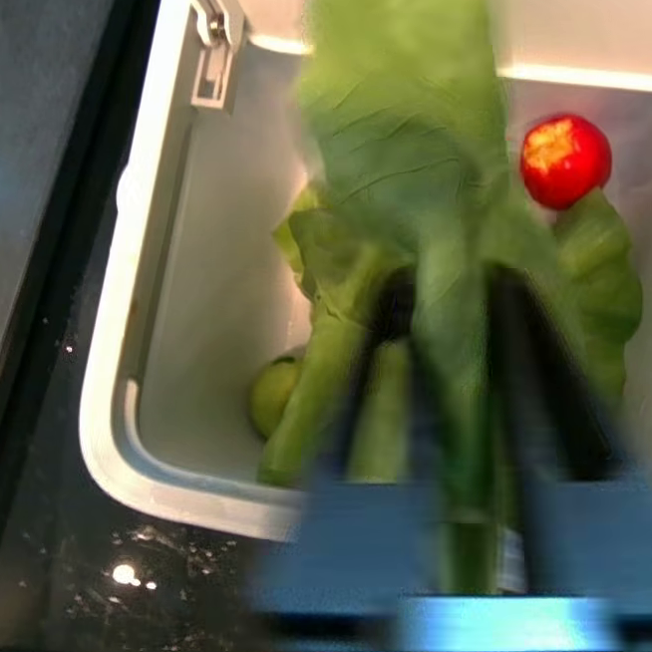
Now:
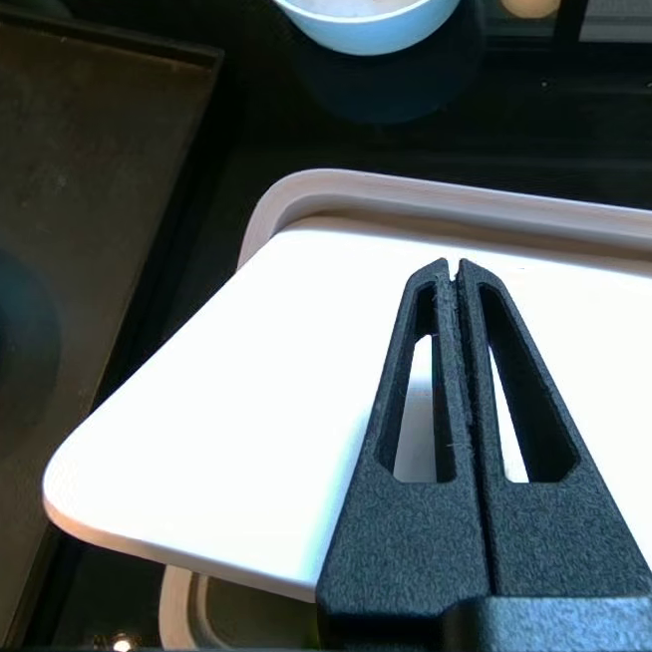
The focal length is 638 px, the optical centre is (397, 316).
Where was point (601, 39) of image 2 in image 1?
out of view
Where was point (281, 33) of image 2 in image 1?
out of view
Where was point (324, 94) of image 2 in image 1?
out of view
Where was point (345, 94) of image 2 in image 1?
out of view
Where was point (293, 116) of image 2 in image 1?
out of view
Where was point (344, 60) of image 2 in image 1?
out of view
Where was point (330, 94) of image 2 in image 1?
out of view
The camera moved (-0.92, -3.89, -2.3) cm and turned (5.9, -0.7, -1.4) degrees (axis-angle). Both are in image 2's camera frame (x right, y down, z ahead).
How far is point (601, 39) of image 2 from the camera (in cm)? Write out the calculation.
In image 1: out of view, so can't triangulate
Depth by eye ≈ 30.2 cm
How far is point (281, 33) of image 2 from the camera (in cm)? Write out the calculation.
In image 1: out of view, so can't triangulate
Depth by eye ≈ 31.9 cm
